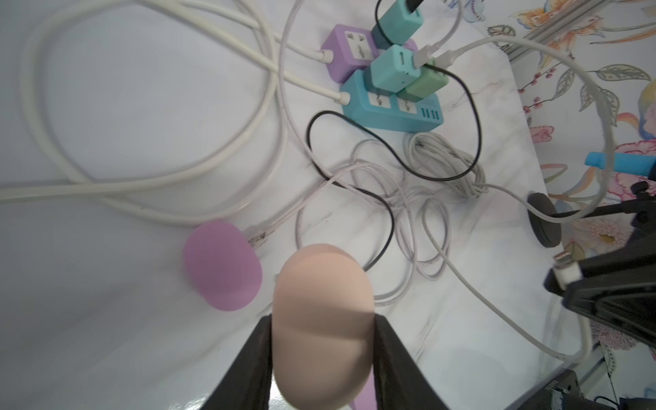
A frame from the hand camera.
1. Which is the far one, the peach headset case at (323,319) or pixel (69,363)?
pixel (69,363)
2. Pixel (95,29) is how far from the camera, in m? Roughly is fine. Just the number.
0.17
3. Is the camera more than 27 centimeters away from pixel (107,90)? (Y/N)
N
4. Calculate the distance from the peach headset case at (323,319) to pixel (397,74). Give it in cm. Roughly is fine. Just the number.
23
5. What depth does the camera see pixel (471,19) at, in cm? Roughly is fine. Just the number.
61
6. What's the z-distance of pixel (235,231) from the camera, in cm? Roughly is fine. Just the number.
16
